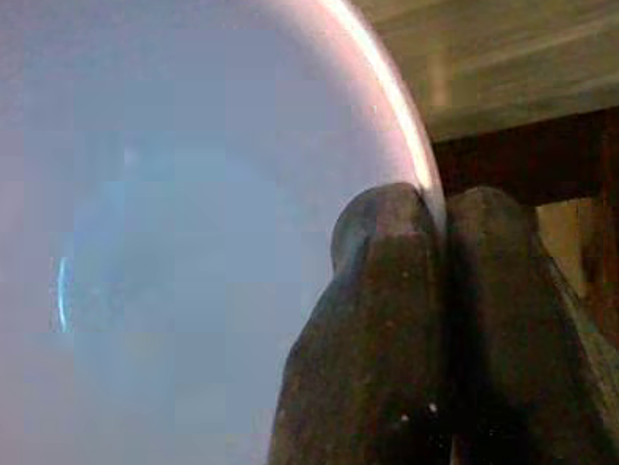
Estimate how far from the lens pixel <424, 341> is. Answer in a sentence.
The camera sees pixel <424, 341> at a depth of 6.3 centimetres.
Checking: how far is pixel <426, 18> from pixel <331, 316>? Answer in a sentence.
Measured in 3D, the distance from pixel <426, 18> to pixel <331, 316> is 48.6 centimetres.
Which of pixel <433, 230> and pixel <87, 212> is at the front, depth-wise? Answer in a sentence.
Looking at pixel <433, 230> and pixel <87, 212>, what sits nearer the lens is pixel <433, 230>.
Find the depth of pixel <426, 18>. Answer in a sentence.
Pixel <426, 18> lies at roughly 50.7 centimetres from the camera.
Between pixel <331, 316> and pixel <16, 448>, which is at greater depth? Answer in a sentence.
Out of pixel <331, 316> and pixel <16, 448>, the one further from the camera is pixel <16, 448>.
